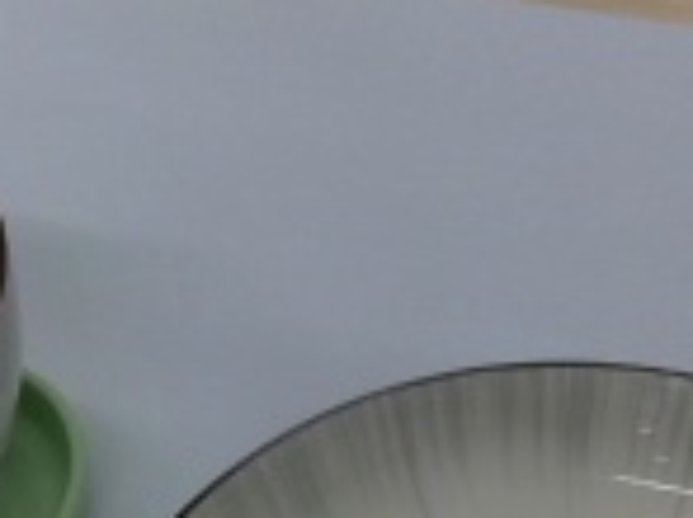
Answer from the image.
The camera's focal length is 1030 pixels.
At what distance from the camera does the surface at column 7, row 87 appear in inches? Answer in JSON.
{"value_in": 12.8}
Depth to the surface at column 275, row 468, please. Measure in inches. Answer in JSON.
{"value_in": 7.4}
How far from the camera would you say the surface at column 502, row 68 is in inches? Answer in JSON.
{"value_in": 13.3}
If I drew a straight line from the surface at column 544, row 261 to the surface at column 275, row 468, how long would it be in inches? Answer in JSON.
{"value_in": 4.4}
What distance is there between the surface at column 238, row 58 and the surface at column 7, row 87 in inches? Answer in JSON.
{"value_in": 3.0}
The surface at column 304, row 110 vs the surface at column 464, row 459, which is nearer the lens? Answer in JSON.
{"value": "surface at column 464, row 459"}
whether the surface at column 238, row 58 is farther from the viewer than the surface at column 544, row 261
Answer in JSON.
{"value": true}
